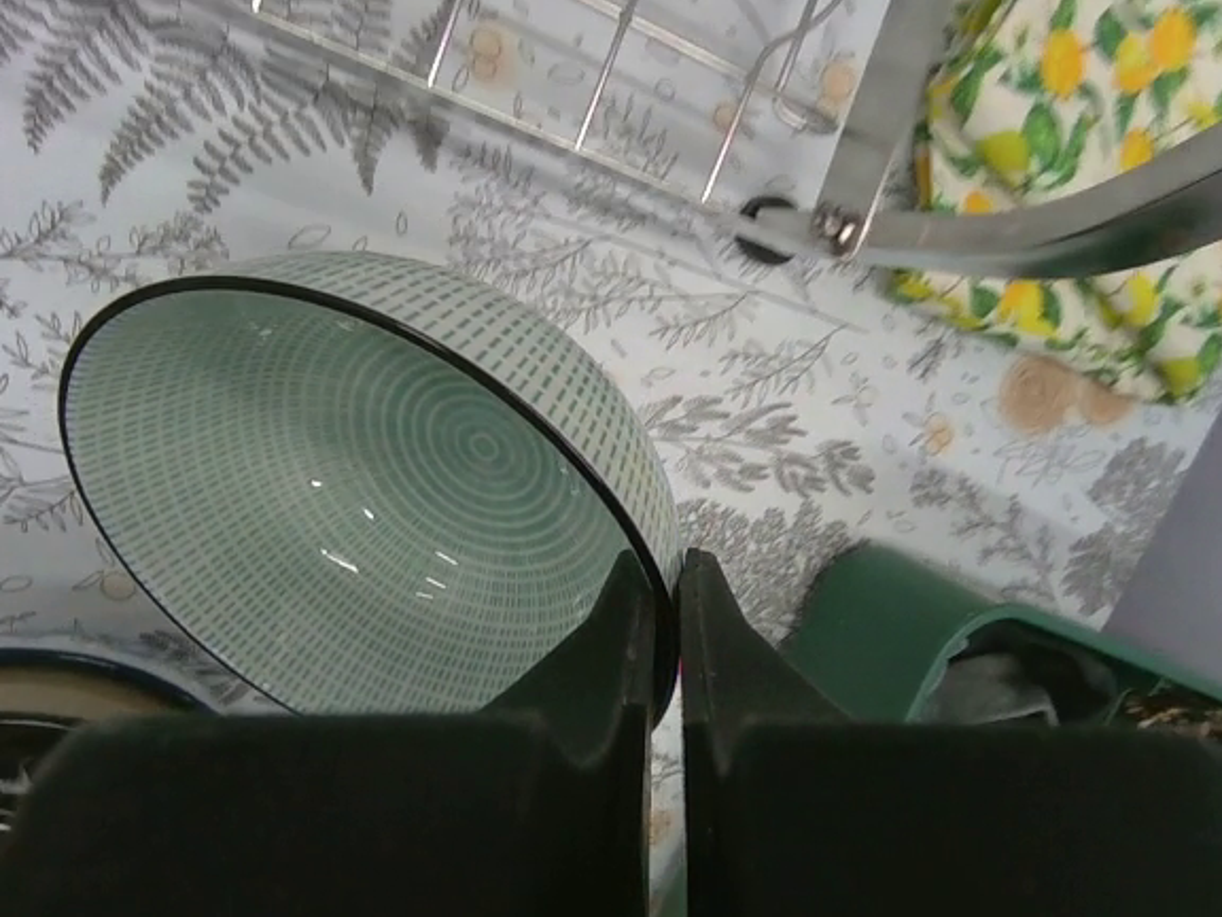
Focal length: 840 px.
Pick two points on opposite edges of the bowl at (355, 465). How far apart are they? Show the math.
True span ≈ 10.5 cm
Edges: (77, 484), (665, 480)
Span in pixels = √((665 - 77)² + (484 - 480)²) = 588 px
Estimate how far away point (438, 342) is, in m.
0.11
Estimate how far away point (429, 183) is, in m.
0.25
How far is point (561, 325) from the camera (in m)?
0.27
